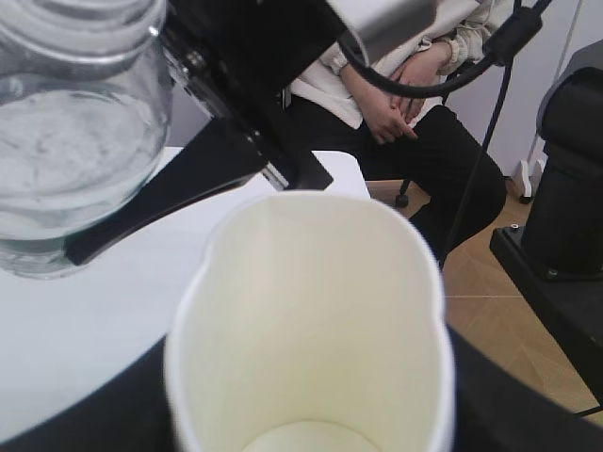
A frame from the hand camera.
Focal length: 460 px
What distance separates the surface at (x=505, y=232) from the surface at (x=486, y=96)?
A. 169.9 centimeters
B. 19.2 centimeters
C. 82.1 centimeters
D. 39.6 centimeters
A
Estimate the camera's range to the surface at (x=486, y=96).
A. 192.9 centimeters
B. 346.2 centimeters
A
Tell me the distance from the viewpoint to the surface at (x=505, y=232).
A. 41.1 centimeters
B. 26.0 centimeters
A
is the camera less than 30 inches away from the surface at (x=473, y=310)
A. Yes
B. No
B
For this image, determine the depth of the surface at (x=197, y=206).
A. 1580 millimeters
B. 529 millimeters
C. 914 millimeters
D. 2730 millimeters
B
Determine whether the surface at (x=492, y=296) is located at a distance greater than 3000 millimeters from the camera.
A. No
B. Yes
A
